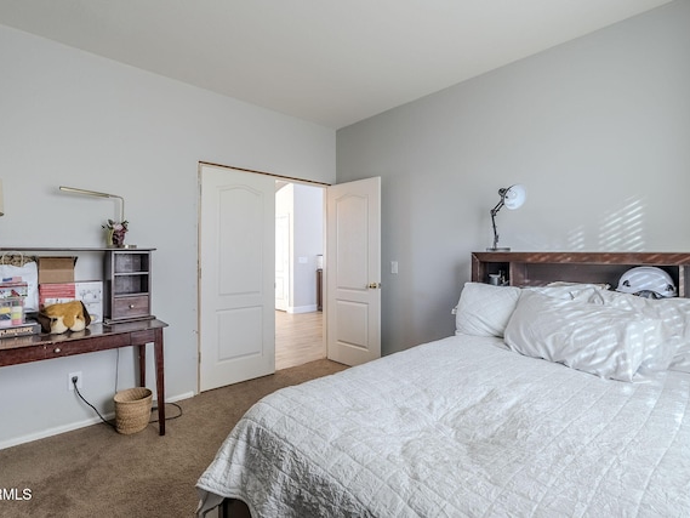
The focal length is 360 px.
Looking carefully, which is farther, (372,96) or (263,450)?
(372,96)

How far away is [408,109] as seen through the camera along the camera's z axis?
138 inches

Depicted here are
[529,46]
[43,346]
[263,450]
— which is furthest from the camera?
[529,46]

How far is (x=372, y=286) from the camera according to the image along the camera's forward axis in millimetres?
3634

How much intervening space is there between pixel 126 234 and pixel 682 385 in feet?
11.0

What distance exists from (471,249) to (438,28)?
1626 mm

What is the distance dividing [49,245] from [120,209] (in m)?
0.53

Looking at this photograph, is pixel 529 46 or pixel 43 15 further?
pixel 529 46

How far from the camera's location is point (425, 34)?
94.5 inches

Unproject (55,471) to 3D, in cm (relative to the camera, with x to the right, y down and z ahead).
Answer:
(-166, 121, 200)

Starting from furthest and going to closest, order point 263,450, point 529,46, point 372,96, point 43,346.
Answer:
point 372,96 → point 529,46 → point 43,346 → point 263,450

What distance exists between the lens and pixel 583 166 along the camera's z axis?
2466mm

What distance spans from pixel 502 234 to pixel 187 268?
261 cm

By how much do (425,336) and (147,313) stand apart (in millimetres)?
2366

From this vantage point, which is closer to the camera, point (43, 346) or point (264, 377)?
point (43, 346)

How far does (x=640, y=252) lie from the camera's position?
2126mm

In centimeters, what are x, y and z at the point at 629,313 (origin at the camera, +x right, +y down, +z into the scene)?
(137, 26, 178)

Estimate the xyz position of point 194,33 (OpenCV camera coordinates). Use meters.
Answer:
(-0.99, -1.48, 2.33)

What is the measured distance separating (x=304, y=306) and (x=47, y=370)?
5.44 metres

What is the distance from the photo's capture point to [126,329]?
2.31 m

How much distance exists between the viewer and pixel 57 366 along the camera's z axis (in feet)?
7.97

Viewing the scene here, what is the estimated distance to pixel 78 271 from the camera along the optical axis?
250cm

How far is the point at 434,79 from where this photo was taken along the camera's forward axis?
9.98ft
